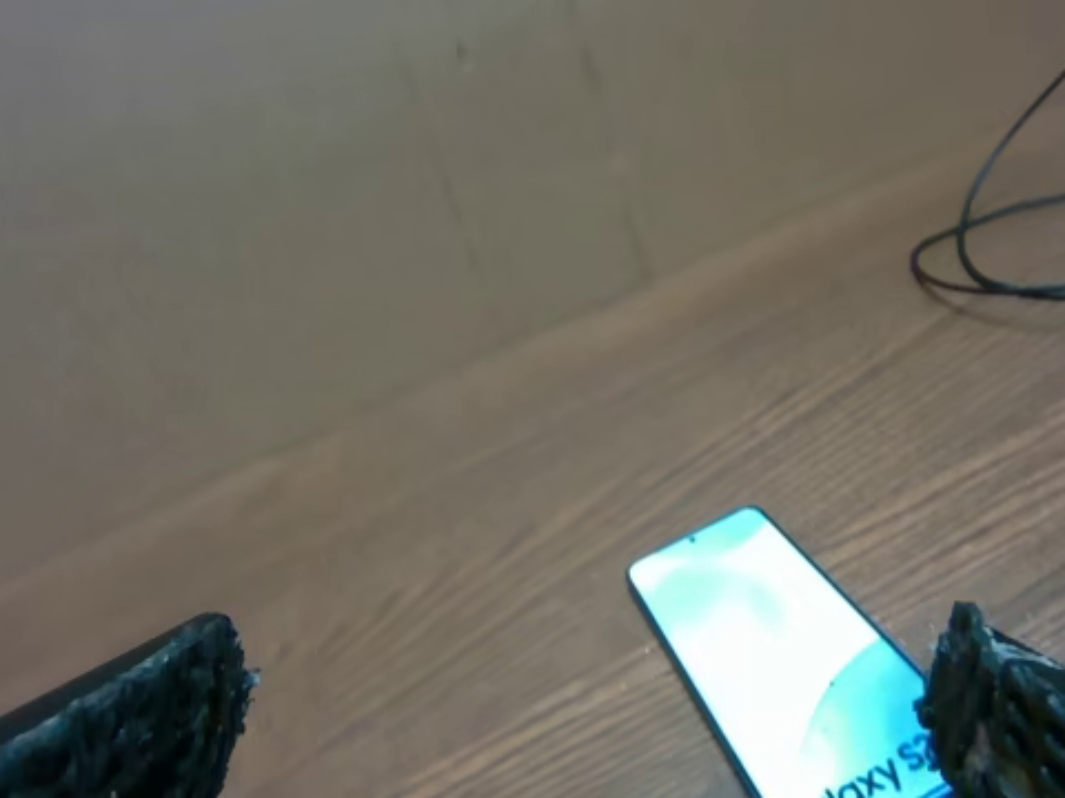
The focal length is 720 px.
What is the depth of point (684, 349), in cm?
54.5
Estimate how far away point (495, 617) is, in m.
0.361
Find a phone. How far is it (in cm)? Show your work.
Location: (804, 679)
Endpoints: (711, 723), (879, 628)
Size in pixels = sqrt((879 - 711)^2 + (723 - 628)^2) = 193 px
Physical size ≈ 7.5 cm
Depth = focal length * physical size / size in pixels = 720 * 7.5 / 193 = 28.0 cm
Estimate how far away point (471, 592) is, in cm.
38.2
